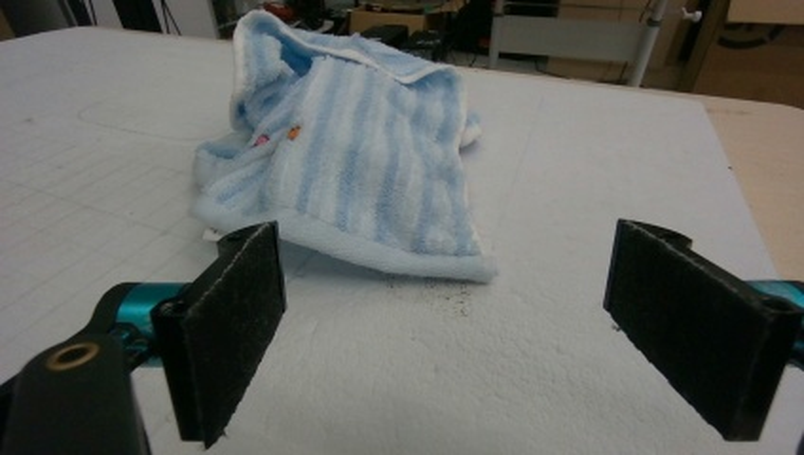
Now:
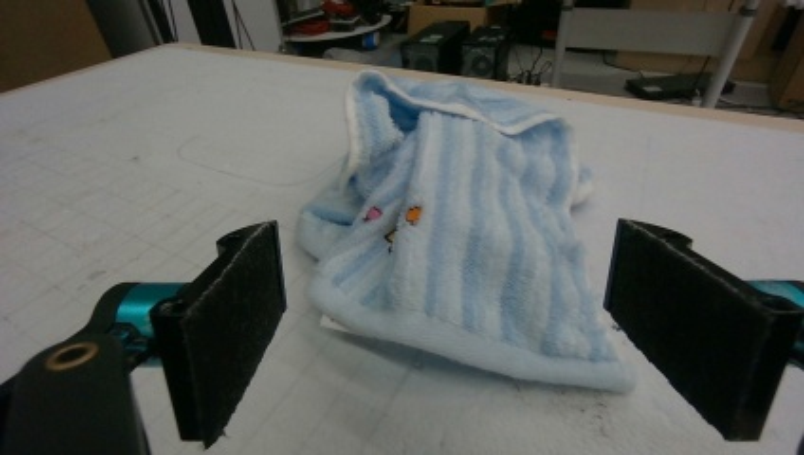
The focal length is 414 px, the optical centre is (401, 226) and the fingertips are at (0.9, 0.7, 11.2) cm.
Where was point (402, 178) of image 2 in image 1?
[290, 108]
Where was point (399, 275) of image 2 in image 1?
[274, 180]
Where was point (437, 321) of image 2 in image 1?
[308, 217]
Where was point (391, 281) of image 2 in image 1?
[267, 186]
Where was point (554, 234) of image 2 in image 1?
[434, 159]
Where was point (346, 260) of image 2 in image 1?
[232, 181]
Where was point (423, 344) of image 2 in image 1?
[293, 236]
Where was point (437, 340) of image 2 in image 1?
[307, 234]
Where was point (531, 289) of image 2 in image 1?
[404, 196]
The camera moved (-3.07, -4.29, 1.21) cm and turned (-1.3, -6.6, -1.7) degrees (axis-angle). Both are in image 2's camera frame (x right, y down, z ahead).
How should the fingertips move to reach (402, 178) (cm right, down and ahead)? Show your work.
Match in image 1: (290, 108)
Lens distortion: small
Corrected for the turn = (290, 108) rotated by (1.3, 6.6, 1.7) degrees = (343, 98)
Disparity in y = 98 − 178 = -80 px
Pixels from centre = 98 − 226 = -128 px
Depth = (focal length × move down − pixels from centre × move ahead) ÷ disparity = (414 × (-4.29) − (-128) × 1.21) ÷ (-80) = (-1776.06 − (-154.88)) ÷ (-80) = -1621.18 ÷ (-80) = 20.3 cm
Right of the camera = (x − centre x) × depth ÷ focal length = (402 − 401) × 20.3 ÷ 414 = 0.0 cm
Down from the camera = (y − centre y) × depth ÷ focal length = (178 − 226) × 20.3 ÷ 414 = -2.4 cm
From the fingertips = (right, down, depth) − fingertips = (0.0, -2.4, 20.3) − (0.9, 0.7, 11.2) = (-0.9, -3.1, 9.1) cm
Between the fingers? no
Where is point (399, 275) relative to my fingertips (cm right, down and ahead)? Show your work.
Match in image 1: (274, 180)
Lens distortion: small
Corrected for the turn = (274, 180) rotated by (1.3, 6.6, 1.7) degrees = (326, 169)
Disparity in y = 169 − 275 = -106 px
Pixels from centre = 169 − 226 = -57 px
Depth = (focal length × move down − pixels from centre × move ahead) ÷ disparity = (414 × (-4.29) − (-57) × 1.21) ÷ (-106) = (-1776.06 − (-68.97)) ÷ (-106) = -1707.09 ÷ (-106) = 16.1 cm
Right of the camera = (x − centre x) × depth ÷ focal length = (399 − 401) × 16.1 ÷ 414 = -0.1 cm
Down from the camera = (y − centre y) × depth ÷ focal length = (275 − 226) × 16.1 ÷ 414 = 1.9 cm
From the fingertips = (right, down, depth) − fingertips = (-0.1, 1.9, 16.1) − (0.9, 0.7, 11.2) = (-1.0, 1.2, 4.9) cm
Between the fingers? no
